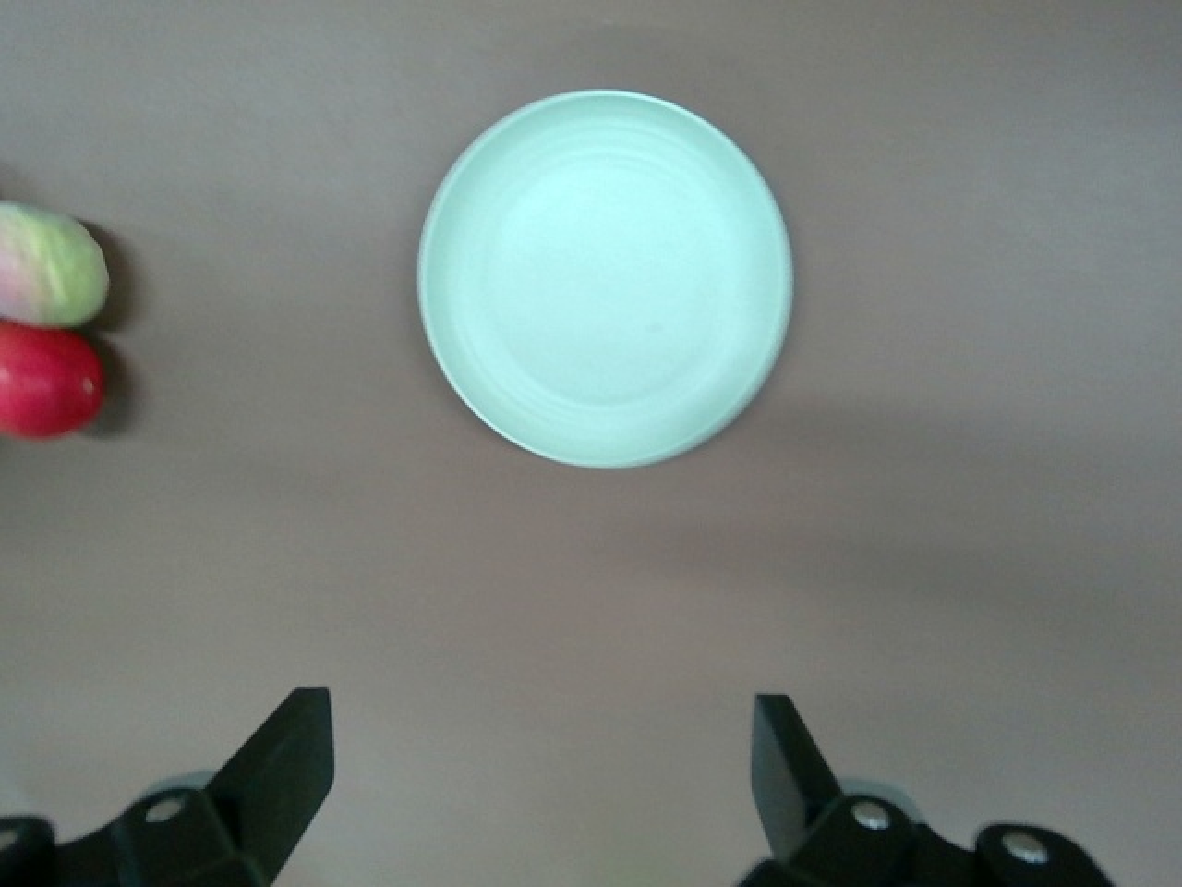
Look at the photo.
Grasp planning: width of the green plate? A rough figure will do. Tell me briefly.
Roughly 230 mm.
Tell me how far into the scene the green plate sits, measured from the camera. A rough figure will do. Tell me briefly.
Looks like 456 mm.
